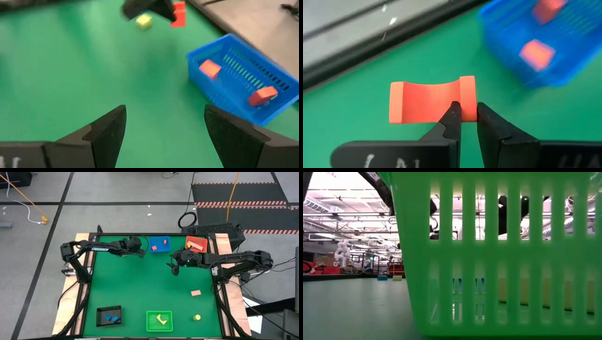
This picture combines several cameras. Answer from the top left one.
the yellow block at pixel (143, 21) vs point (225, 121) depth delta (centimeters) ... 30.8
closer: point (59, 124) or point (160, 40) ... point (59, 124)
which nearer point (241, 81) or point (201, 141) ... point (201, 141)
